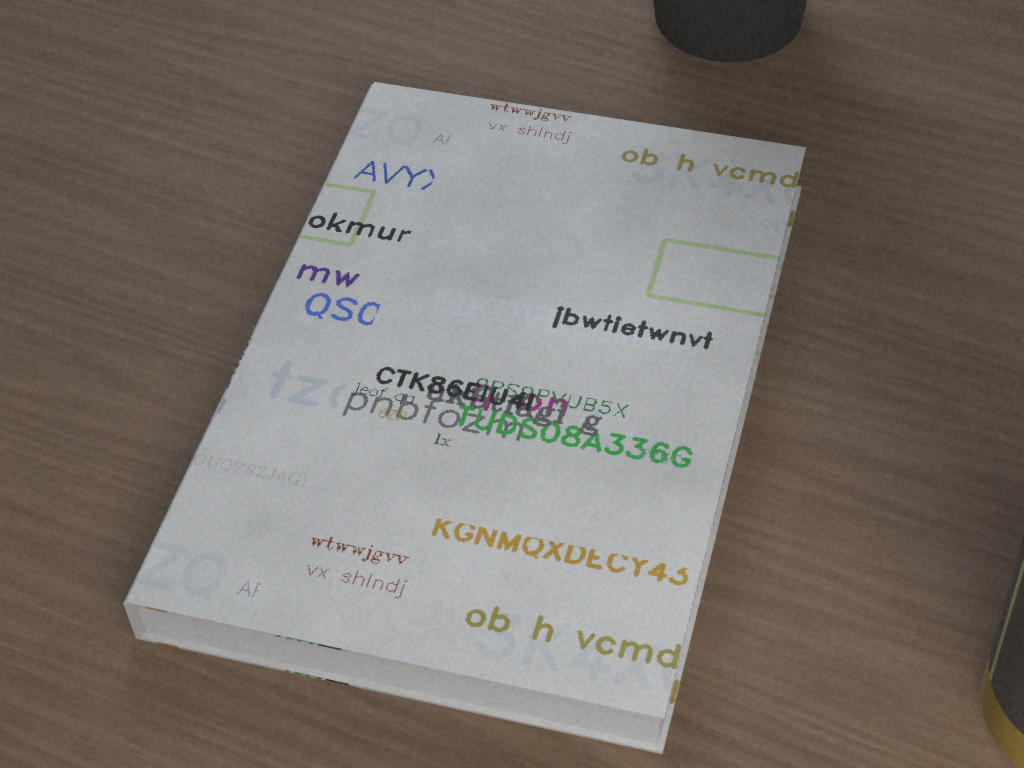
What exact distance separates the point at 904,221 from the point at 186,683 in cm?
27.7

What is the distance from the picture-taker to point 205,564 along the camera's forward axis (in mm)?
516

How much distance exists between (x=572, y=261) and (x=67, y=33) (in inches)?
9.24

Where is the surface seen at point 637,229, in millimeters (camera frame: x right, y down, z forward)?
(40, -49, 593)

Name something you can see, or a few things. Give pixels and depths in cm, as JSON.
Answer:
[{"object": "book", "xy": [487, 416], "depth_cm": 54.6}]

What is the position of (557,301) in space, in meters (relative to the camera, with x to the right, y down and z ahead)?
(0.014, -0.025, 0.575)

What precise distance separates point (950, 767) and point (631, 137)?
0.778 ft

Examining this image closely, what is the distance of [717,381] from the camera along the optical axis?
0.55 meters

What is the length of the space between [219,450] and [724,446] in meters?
0.15

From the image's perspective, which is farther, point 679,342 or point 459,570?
point 679,342

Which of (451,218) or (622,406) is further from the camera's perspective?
(451,218)

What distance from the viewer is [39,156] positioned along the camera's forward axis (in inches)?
25.76

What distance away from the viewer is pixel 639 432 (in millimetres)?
540

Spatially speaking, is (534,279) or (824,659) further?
(534,279)

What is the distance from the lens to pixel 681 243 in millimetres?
589

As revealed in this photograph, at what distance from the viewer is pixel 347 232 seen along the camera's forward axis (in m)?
0.60

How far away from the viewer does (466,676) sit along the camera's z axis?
1.610 ft

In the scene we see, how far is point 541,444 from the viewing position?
53.9cm
